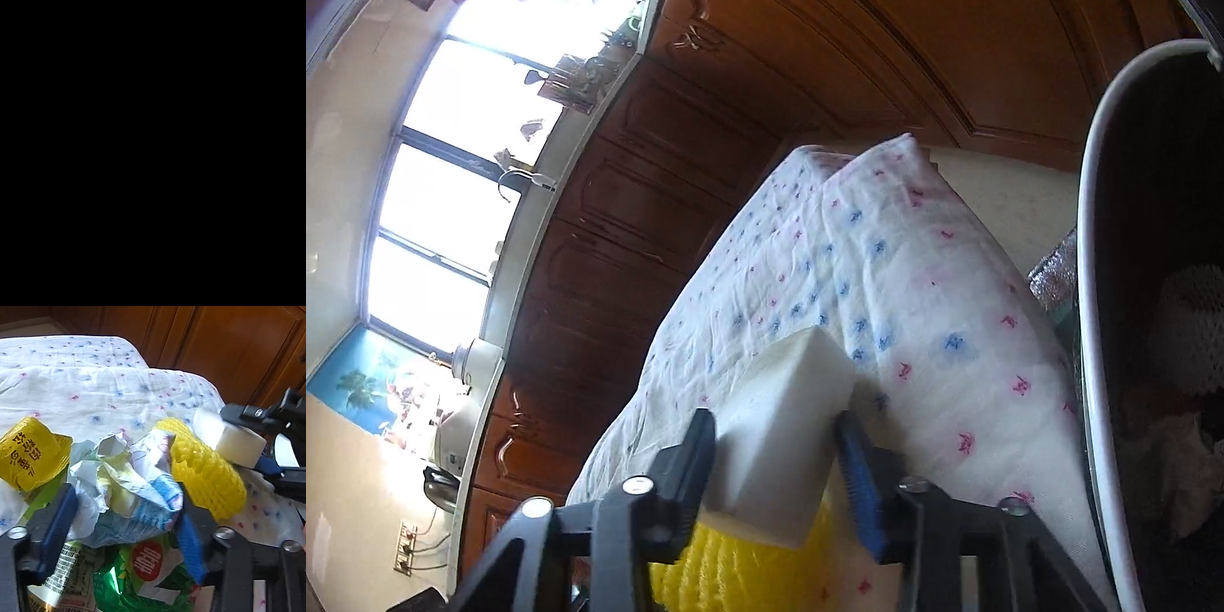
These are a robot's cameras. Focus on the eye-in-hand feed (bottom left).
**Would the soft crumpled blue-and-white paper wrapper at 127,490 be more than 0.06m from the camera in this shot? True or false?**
True.

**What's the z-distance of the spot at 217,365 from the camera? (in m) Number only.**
0.661

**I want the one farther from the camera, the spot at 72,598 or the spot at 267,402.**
spot at 267,402

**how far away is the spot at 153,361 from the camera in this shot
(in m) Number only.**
0.824

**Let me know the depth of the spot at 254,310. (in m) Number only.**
0.496

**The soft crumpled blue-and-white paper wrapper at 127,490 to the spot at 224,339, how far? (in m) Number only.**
0.649

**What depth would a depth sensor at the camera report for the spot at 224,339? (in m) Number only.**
0.601

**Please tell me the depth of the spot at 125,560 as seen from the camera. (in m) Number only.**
0.119

